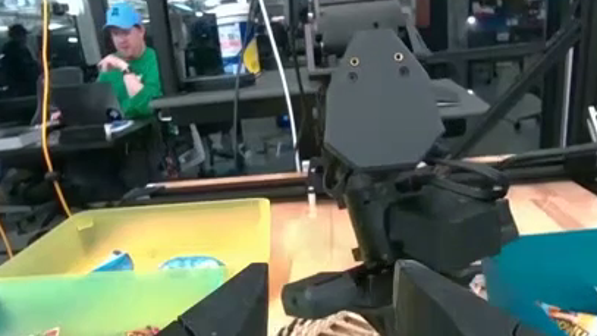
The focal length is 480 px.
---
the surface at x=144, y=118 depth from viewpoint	2.419 m
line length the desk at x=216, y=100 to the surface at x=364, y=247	0.850 m
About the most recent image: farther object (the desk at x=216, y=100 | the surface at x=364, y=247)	the desk at x=216, y=100
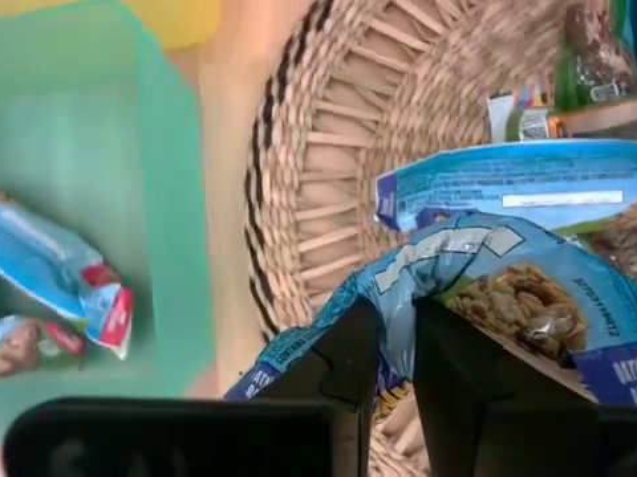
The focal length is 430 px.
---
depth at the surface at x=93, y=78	0.253 m
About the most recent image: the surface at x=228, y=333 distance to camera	0.230 m
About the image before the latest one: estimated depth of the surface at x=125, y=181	2.282 m
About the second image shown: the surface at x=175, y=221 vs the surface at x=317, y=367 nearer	the surface at x=317, y=367
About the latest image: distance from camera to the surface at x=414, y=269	0.090 m
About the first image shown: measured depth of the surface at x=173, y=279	0.410 m
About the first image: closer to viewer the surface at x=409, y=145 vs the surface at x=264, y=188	the surface at x=409, y=145
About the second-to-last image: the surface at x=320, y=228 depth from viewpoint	0.654 m
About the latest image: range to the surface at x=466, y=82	0.218 m
